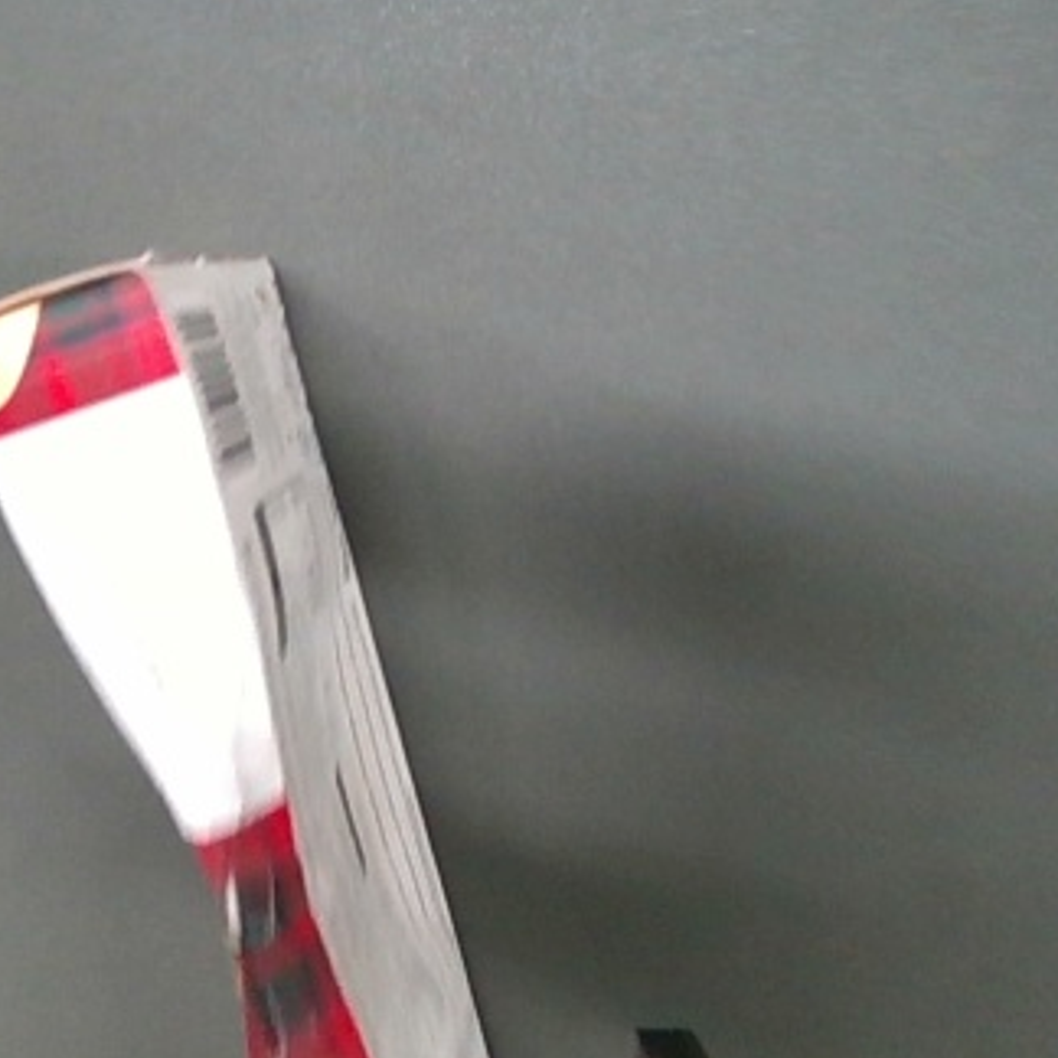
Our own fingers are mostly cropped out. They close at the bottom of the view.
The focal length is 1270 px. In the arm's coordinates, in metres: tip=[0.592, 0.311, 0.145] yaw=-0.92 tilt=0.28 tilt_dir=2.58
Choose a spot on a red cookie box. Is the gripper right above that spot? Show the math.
Red cookie box: pixel (357, 814)
Spot straight below the gripper: (451, 697)
Offset right in the image: about -0.014 m
Offset up in the image: about -0.017 m
Image right, in the arm's axes = (cos(yaw), sin(yaw)) = (cos(-0.92), sin(-0.92)) = (0.606, -0.796)
Image up, in the arm's axes = (-sin(yaw), cos(yaw)) = (0.796, 0.606)
Move = offset right * image right + offset up * image up = -0.014 * (0.606, -0.796) + (-0.017) * (0.796, 0.606) = (-0.022, 0.001) m
Target = tip + move = (0.592, 0.311) + (-0.022, 0.001) = (0.570, 0.312) m
Length of the move = sqrt((-0.022)^2 + 0.001^2) = 0.022 m
Lined up (within 0.02 m)? 0.022 >= 0.02, so no
